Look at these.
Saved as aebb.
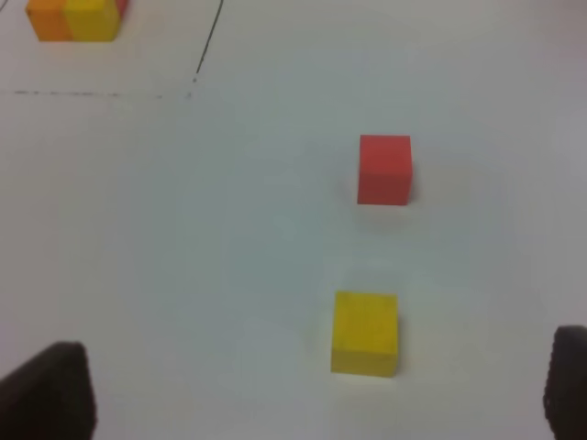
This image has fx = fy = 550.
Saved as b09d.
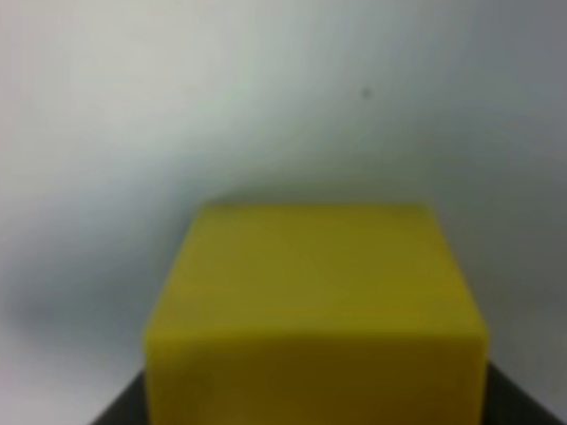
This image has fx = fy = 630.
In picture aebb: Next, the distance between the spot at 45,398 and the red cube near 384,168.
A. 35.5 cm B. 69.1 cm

A

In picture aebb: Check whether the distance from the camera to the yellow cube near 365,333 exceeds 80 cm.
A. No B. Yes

A

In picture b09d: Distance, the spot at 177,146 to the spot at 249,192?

1.4 cm

